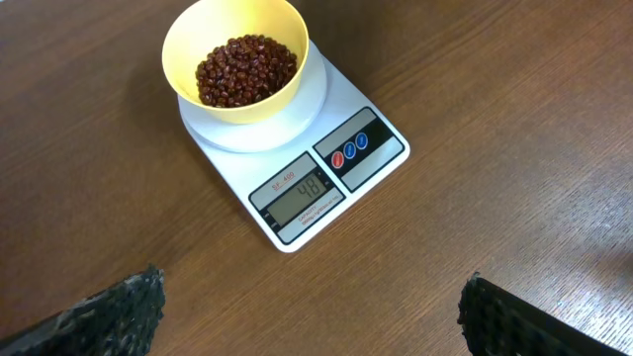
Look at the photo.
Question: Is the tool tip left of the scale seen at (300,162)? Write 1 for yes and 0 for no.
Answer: 0

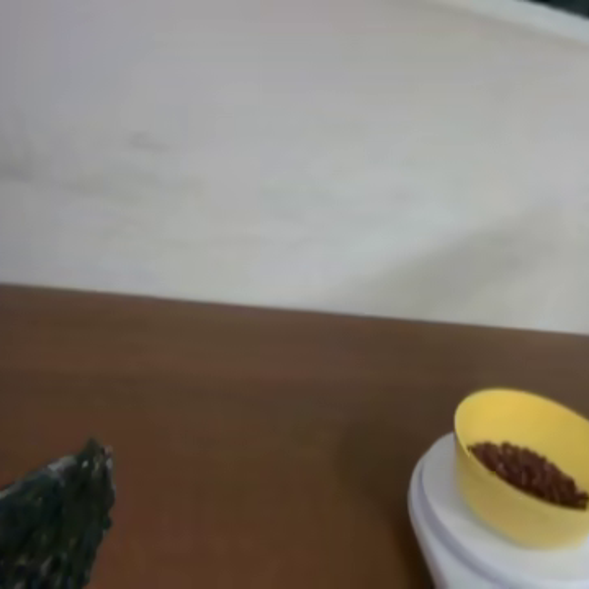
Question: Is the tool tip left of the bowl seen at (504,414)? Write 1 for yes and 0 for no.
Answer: 1

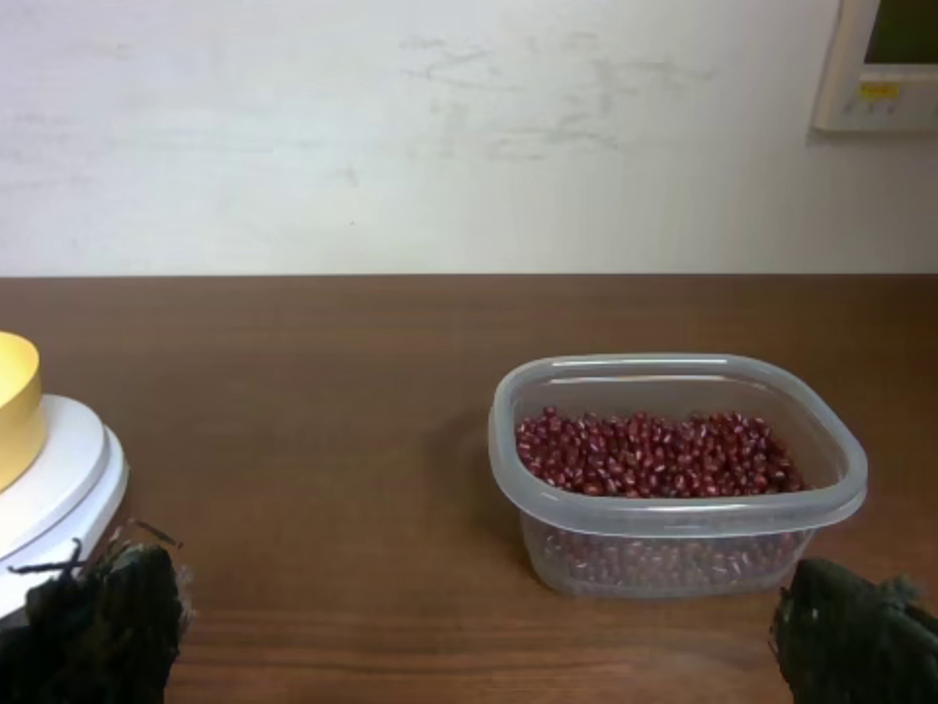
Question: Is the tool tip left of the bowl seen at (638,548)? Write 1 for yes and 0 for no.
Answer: 1

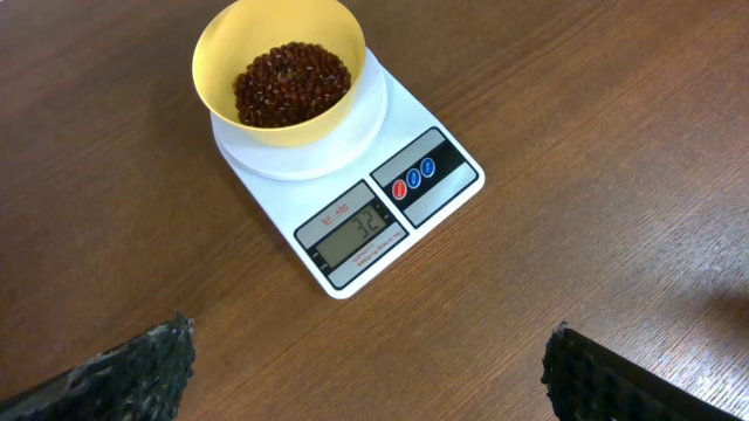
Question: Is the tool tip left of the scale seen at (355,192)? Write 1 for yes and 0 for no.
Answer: 0

